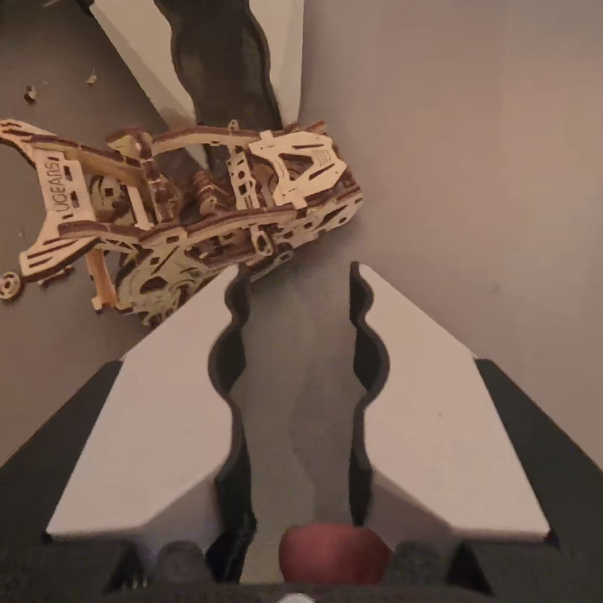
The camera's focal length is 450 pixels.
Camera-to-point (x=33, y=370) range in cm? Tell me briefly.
Approximately 19.4 cm.
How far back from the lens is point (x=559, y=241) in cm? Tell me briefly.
Roughly 15.6 cm.
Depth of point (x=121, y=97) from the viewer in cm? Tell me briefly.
Roughly 22.7 cm.
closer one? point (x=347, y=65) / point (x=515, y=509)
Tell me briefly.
Point (x=515, y=509), by the look of it.
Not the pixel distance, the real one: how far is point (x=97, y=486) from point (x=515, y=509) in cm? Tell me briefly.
They're about 6.2 cm apart.
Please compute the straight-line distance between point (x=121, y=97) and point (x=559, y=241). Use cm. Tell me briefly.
Somewhere around 20.8 cm.
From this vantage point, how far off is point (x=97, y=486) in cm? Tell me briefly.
Estimated at 6.7 cm.
